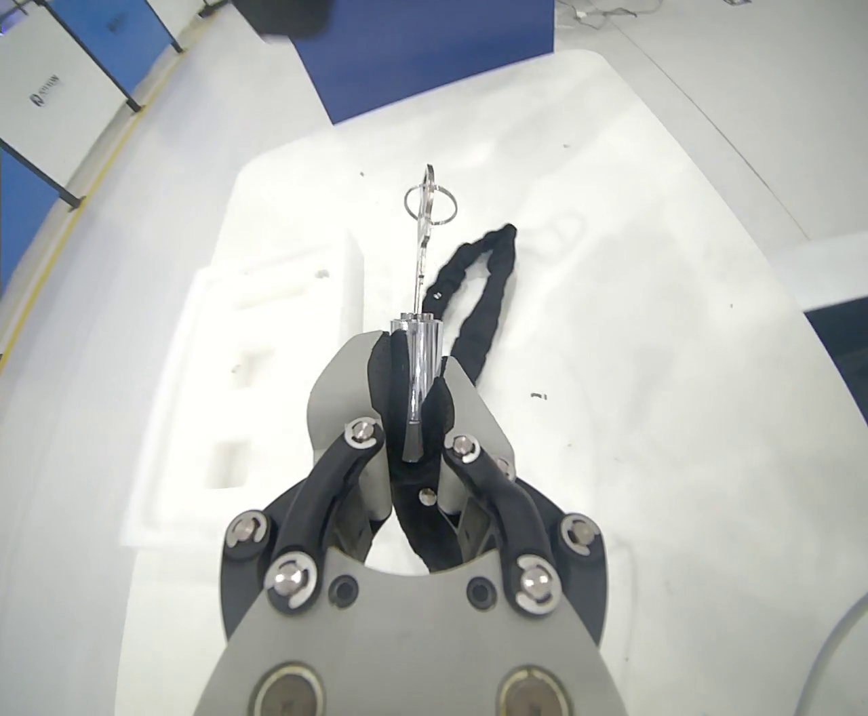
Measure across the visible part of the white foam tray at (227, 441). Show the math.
True span ≈ 29.8 cm
Edges: (196, 547), (294, 252)
Span in pixels = sqrt((294 - 196)^2 + (547 - 252)^2) = 311 px
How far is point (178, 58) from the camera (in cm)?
348.3
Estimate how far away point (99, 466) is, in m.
1.194
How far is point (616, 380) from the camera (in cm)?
24.1
